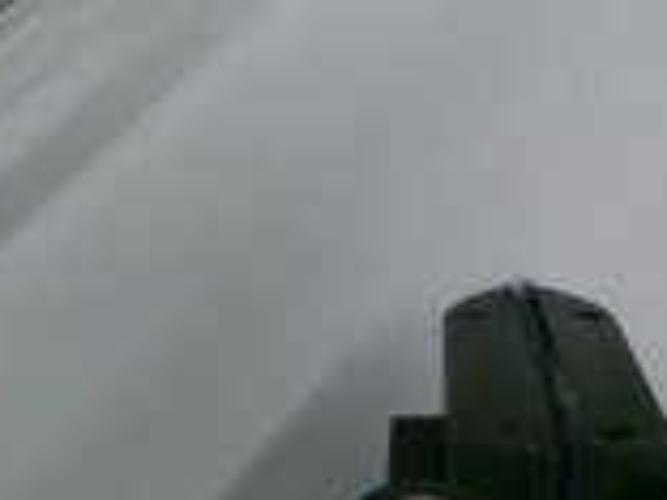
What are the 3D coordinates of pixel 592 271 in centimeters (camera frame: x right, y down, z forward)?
(3.9, 0.3, 13.6)

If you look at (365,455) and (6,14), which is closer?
(365,455)

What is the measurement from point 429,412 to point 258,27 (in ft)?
0.230

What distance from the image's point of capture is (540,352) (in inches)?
3.52

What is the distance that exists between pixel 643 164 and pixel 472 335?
0.217 feet

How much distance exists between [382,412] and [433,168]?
40 millimetres

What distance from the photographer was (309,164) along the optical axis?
14.5 centimetres

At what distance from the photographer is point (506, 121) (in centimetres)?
14.8

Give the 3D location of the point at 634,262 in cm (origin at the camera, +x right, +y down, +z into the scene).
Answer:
(4.6, 0.2, 13.6)

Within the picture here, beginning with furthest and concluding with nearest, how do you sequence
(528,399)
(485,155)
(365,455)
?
(485,155) → (365,455) → (528,399)

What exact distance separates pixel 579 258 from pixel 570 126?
23 mm

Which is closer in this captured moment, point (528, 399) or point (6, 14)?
point (528, 399)

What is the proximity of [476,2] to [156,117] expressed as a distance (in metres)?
0.057

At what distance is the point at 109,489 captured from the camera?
0.125 m

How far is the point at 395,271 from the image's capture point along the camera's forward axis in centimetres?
13.7

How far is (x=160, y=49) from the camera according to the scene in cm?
15.5

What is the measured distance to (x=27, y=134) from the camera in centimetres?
14.9

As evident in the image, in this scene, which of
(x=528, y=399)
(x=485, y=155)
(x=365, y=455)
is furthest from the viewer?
(x=485, y=155)

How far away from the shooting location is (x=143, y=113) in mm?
150

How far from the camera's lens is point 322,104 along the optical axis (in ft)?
0.492

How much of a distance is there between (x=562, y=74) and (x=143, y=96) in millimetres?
67

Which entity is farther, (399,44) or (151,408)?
(399,44)

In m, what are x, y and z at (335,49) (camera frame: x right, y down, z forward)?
(0.001, -0.033, 0.154)
